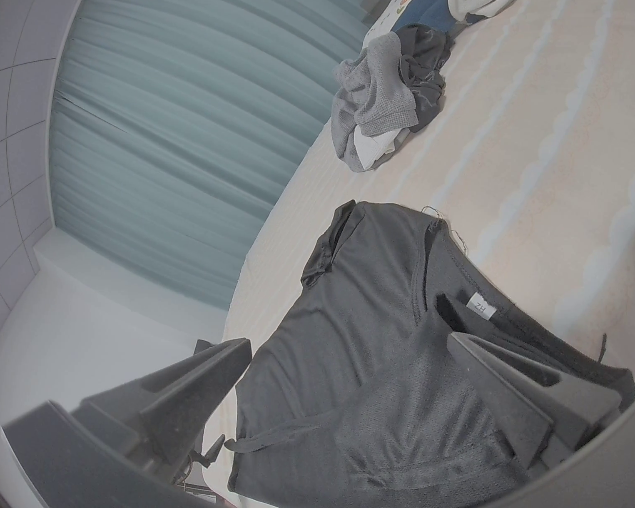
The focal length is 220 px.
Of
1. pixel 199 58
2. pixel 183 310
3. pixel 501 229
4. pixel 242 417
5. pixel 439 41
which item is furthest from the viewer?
pixel 183 310

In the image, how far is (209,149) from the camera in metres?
1.44

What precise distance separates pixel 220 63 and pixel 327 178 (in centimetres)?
134.3

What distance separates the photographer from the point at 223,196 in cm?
169.0

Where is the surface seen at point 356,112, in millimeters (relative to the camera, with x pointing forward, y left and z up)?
(280, -55, 212)

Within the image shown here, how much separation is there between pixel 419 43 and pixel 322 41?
1266mm

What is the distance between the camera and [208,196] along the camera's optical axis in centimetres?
168.1

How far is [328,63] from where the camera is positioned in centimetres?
109.4

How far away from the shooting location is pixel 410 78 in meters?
0.25

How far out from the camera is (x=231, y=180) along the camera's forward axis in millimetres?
1605

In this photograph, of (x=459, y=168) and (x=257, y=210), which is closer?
(x=459, y=168)

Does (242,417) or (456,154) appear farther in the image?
(242,417)

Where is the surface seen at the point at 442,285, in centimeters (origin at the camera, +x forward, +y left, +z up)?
(15.8, -10.1, -2.7)

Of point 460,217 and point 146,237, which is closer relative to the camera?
point 460,217

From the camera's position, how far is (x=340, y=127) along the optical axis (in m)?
0.37

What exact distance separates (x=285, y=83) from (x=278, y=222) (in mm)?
994

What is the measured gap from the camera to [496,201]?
13.2cm

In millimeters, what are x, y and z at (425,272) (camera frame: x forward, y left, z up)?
(177, -95, -18)

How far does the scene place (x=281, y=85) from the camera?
118.2 centimetres

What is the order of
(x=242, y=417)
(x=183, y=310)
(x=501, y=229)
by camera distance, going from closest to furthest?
(x=501, y=229), (x=242, y=417), (x=183, y=310)

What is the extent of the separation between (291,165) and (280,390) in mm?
1521

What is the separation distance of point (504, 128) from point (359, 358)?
0.27 m

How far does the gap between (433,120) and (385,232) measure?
0.18m
